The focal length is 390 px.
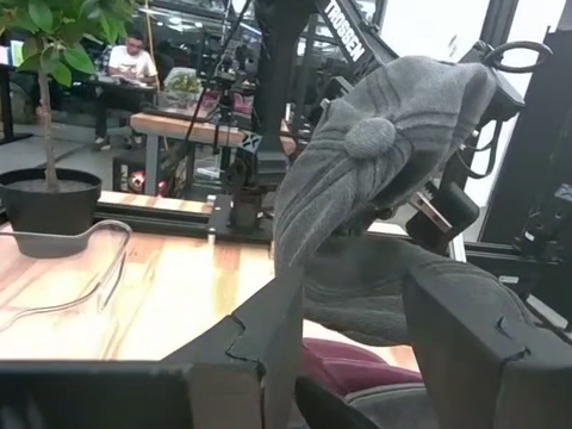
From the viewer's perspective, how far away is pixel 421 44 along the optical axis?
4103 millimetres

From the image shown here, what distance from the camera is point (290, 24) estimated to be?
52.6 cm

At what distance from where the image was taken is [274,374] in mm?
68

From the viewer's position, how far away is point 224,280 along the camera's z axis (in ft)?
1.823

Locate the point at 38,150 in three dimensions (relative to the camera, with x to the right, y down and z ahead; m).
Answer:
(-2.391, -0.619, 3.960)

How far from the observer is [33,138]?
429.5 centimetres

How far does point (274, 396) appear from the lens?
0.069 m

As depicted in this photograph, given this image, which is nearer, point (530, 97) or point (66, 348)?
point (66, 348)

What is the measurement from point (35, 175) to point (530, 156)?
2853 millimetres

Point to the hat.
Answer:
(378, 179)

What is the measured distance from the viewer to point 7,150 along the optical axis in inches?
149.78

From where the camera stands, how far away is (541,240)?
2.422 feet

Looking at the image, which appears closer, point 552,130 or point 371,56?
point 371,56

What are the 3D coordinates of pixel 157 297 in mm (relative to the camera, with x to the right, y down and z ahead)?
(-157, 103, 493)

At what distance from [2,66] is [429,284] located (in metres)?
4.512

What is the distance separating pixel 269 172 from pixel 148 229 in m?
0.229

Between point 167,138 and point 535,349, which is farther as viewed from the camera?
point 167,138

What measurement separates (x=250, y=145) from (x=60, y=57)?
264 mm
